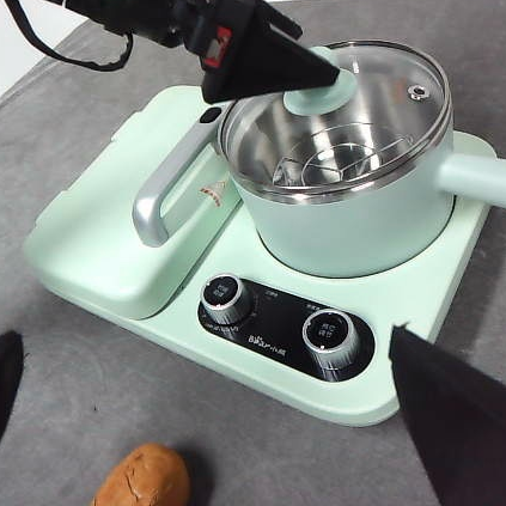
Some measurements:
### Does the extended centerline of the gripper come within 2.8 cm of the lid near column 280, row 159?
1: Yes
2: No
2

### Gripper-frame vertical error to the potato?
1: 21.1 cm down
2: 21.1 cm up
1

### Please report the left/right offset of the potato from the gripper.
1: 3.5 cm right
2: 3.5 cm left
2

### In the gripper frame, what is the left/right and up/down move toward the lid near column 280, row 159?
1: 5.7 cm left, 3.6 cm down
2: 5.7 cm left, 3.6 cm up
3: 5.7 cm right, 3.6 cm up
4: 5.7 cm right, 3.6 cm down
4

